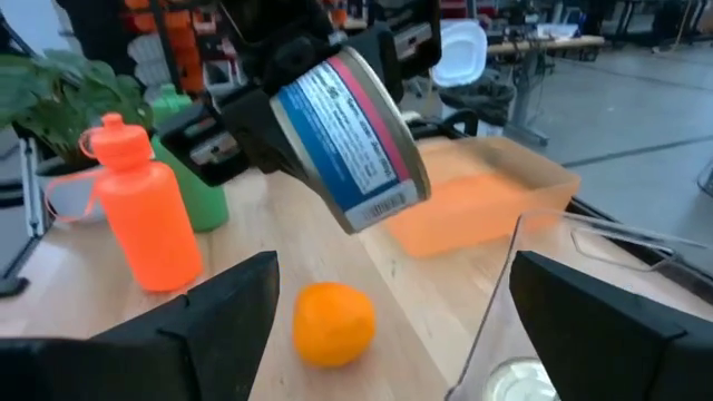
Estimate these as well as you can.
If you cropped rows off the top of the photo one at a time, which of the held can located at (351, 140) or the orange located at (333, 323) would disappear first?
Answer: The held can
Is `depth(the held can located at (351, 140)) - depth(the orange located at (333, 323))` positive or negative?
Answer: Negative
If you index the photo as a matrix with rows counted from the top, does the held can located at (351, 140) sit in a later row than the orange located at (333, 323)?
Answer: No
